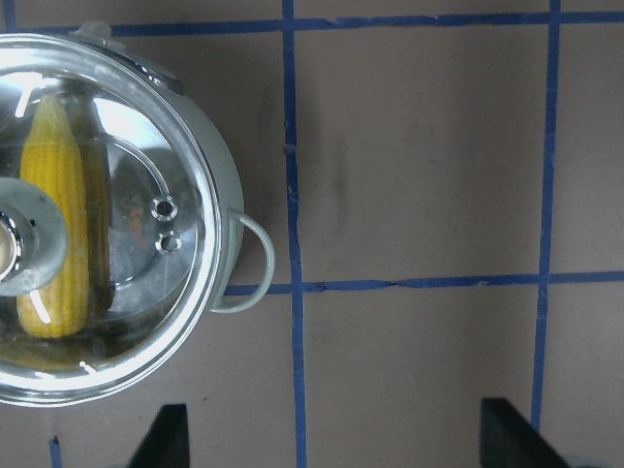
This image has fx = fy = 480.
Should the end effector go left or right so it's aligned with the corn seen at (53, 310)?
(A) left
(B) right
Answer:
(A) left
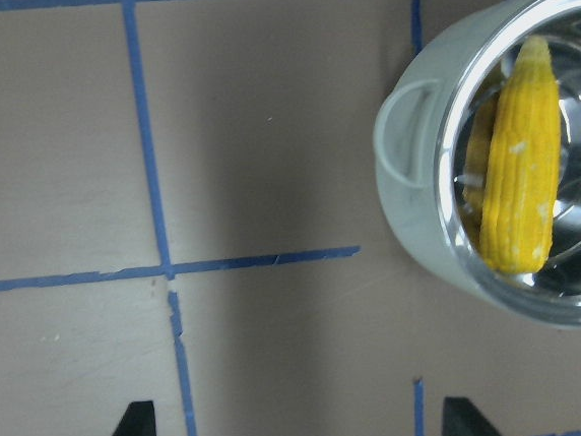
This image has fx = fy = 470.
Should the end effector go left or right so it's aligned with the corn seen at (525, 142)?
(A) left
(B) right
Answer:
(B) right
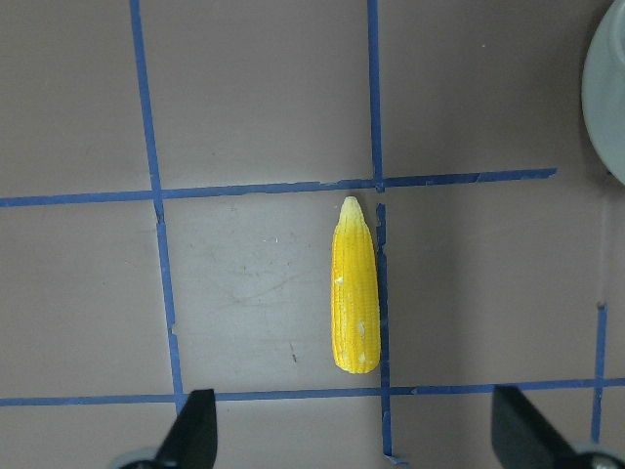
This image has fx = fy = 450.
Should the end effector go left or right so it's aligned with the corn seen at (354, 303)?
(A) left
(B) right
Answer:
(B) right
